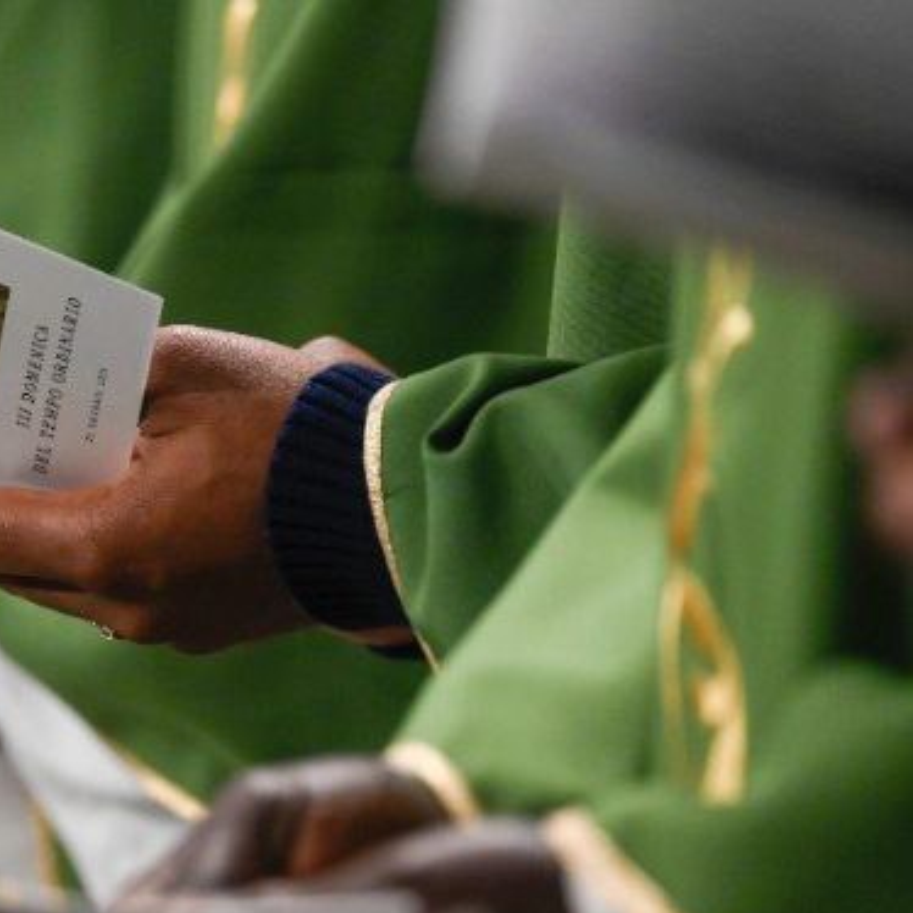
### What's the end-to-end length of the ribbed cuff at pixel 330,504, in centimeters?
8.0 cm

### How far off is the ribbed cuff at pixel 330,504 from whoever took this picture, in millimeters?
1206 mm

